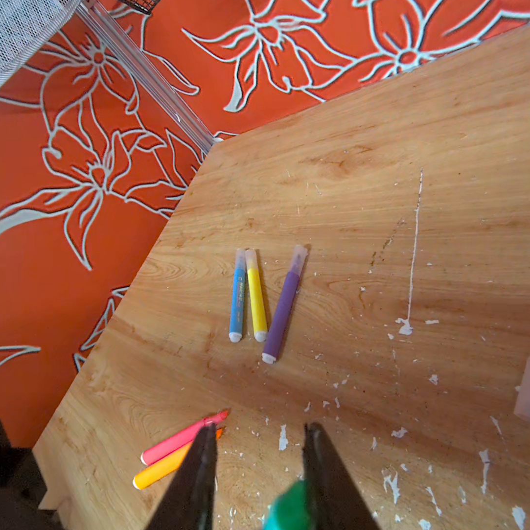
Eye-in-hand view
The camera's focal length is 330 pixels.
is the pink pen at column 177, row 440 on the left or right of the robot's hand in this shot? left
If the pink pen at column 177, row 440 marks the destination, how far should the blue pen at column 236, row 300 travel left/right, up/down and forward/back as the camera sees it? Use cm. left 5.8 cm, down 13.2 cm and back 6.3 cm
